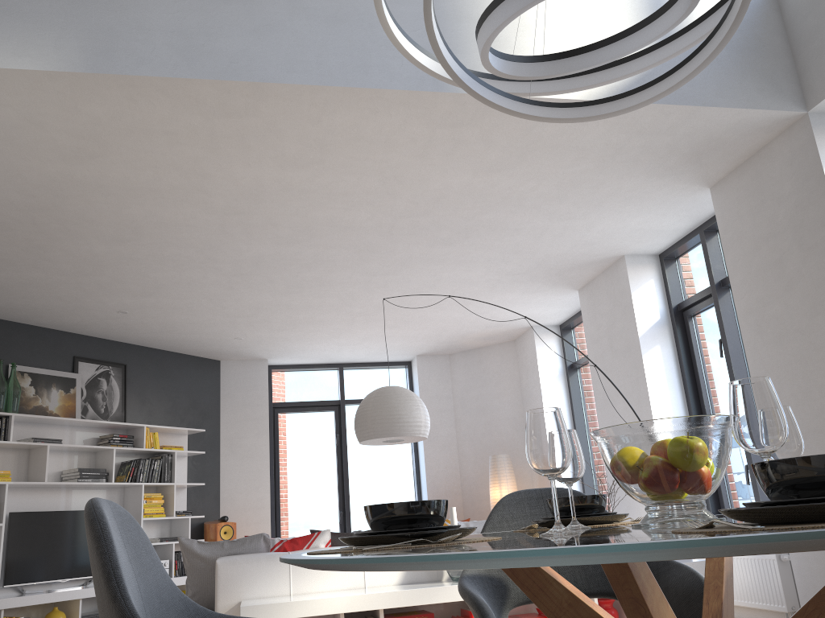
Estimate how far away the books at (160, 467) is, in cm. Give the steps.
Edge pixels: (162, 453), (162, 482)
Actual size ≈ 31.0 cm
Apparent size = 482 - 453 = 29 px
Focal length ≈ 710 px
Distance from the camera = focal length × actual size / apparent size = 710 × 31.0 / 29 = 759.0 cm
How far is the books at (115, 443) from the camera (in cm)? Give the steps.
Edge pixels: (97, 442), (133, 444)
Actual size ≈ 37.3 cm
Apparent size = √((133 - 97)² + (444 - 442)²) = 36 px
Distance from the camera = focal length × actual size / apparent size = 710 × 37.3 / 36 = 735.6 cm
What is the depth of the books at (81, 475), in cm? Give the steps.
Edge pixels: (60, 475), (108, 475)
Actual size ≈ 46.3 cm
Apparent size = 108 - 60 = 48 px
Distance from the camera = focal length × actual size / apparent size = 710 × 46.3 / 48 = 684.9 cm
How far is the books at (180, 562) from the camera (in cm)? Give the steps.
Edge pixels: (180, 551), (179, 576)
Actual size ≈ 27.3 cm
Apparent size = √((180 - 179)² + (576 - 551)²) = 25 px
Distance from the camera = focal length × actual size / apparent size = 710 × 27.3 / 25 = 775.3 cm
